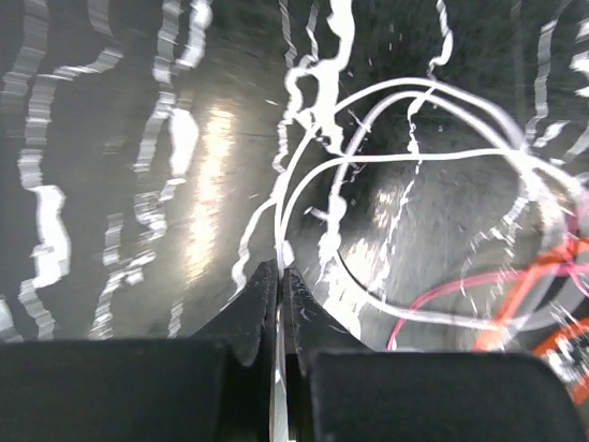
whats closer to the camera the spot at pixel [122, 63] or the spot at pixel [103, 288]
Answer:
spot at pixel [122, 63]
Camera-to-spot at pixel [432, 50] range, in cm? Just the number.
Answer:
15.1
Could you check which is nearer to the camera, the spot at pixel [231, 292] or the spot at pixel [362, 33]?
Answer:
spot at pixel [362, 33]
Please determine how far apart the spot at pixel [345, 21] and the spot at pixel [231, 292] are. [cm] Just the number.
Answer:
12.3
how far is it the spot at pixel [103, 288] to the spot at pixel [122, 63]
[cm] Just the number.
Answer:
10.4
